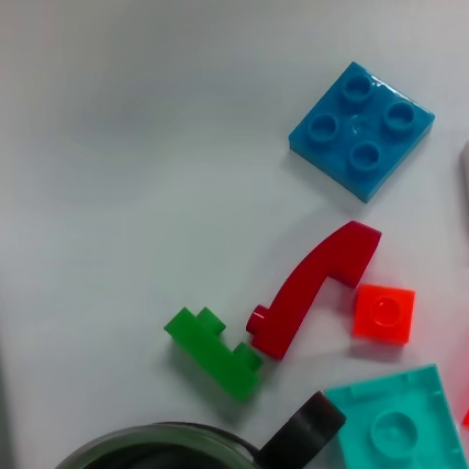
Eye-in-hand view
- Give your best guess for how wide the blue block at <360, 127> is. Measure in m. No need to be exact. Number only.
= 0.03
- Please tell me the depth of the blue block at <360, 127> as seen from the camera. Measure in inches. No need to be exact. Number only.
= 8
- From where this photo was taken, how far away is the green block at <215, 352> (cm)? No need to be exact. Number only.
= 20
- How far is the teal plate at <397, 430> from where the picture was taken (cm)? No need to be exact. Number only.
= 19
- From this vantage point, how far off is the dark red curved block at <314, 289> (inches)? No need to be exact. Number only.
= 8
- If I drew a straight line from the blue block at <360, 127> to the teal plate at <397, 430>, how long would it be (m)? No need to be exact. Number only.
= 0.09
